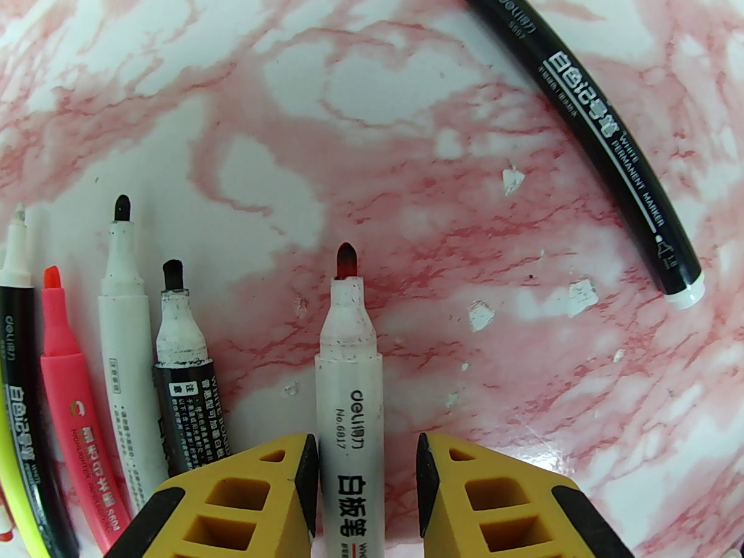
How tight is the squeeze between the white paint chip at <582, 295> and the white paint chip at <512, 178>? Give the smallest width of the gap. 3.0 centimeters
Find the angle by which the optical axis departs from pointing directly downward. 1°
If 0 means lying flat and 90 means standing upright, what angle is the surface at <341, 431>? 10°
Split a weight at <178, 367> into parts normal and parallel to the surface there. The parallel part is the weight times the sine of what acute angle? 17°
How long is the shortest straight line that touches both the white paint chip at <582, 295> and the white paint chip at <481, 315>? 2.2 centimeters
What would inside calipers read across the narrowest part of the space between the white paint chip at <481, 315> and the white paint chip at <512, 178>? 2.8 centimeters
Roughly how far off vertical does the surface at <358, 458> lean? 78°
